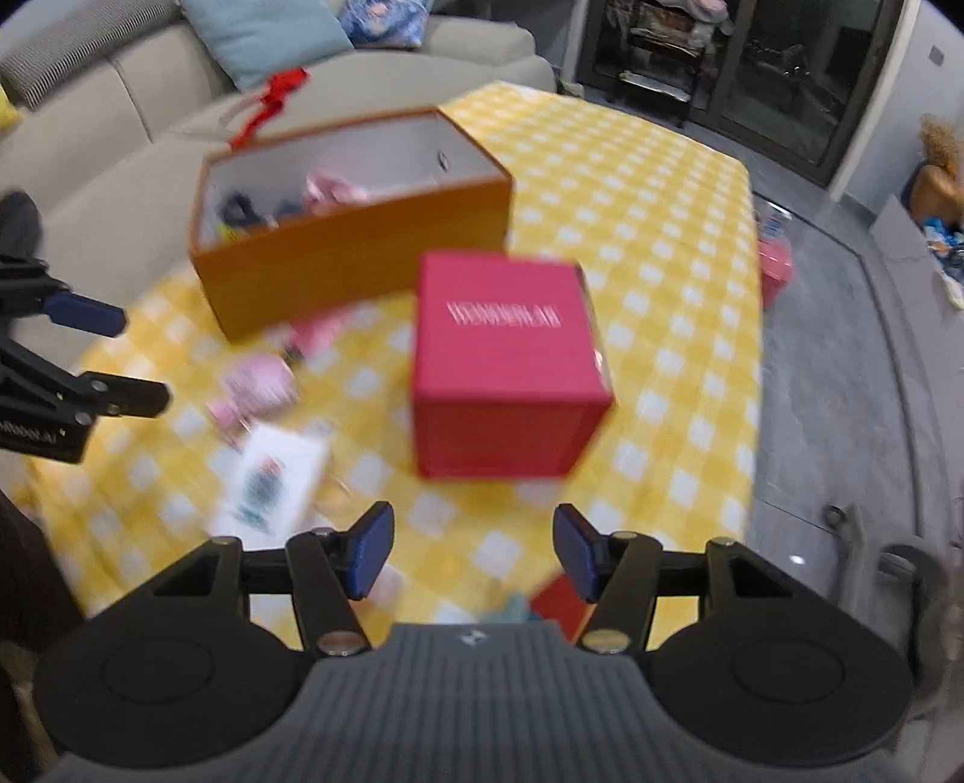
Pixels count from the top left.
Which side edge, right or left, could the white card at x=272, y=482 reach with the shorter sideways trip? left
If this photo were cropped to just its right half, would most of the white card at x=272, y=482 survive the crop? no
